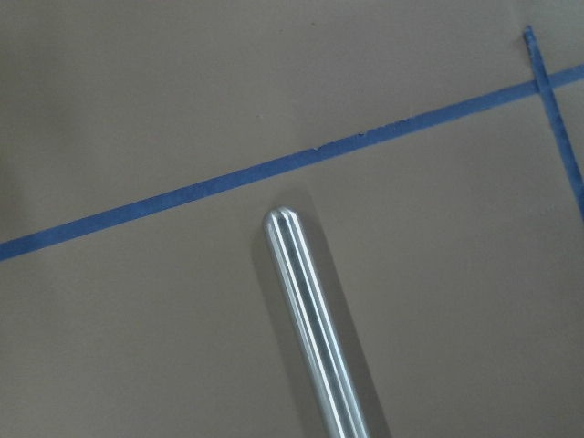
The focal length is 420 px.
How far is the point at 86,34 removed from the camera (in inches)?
10.13

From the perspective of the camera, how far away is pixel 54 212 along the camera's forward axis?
0.821 feet

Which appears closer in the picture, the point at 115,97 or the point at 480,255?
the point at 115,97

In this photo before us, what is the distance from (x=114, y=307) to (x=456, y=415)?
0.224 metres

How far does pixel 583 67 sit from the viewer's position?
0.292 metres

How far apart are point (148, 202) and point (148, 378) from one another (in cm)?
10.5

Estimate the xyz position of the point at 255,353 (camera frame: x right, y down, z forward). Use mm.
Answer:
(-23, 81, 259)

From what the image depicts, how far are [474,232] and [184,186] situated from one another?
18.8cm

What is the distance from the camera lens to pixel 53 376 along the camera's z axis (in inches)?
9.68

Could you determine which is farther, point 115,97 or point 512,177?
point 512,177

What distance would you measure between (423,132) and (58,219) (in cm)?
23.3

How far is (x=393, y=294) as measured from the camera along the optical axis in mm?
271

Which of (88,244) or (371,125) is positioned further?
(371,125)

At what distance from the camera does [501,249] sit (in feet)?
0.920

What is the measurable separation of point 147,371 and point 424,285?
7.06 inches

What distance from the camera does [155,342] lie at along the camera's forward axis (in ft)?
0.831

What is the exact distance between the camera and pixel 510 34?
289mm

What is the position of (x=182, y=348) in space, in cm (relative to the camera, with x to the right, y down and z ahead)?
(-6.6, 7.6, 25.5)

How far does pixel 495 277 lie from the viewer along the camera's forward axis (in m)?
0.279

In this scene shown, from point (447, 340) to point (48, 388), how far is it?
0.799ft

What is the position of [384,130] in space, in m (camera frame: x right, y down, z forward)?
(0.060, -0.059, 0.275)
